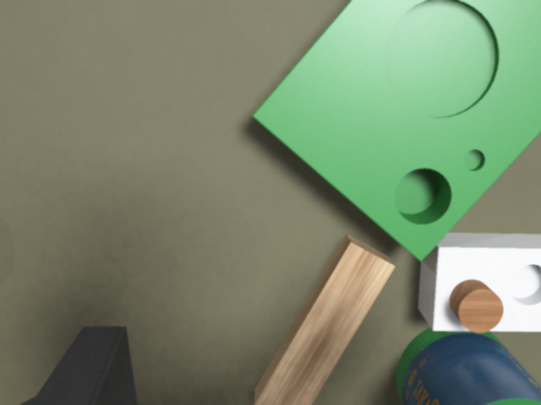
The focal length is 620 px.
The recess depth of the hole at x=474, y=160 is 0.5 cm.
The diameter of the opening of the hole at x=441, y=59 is 4.7 cm.
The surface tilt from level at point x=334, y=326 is 0 degrees.
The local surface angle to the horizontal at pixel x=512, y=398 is 89 degrees.
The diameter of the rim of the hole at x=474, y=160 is 0.9 cm.
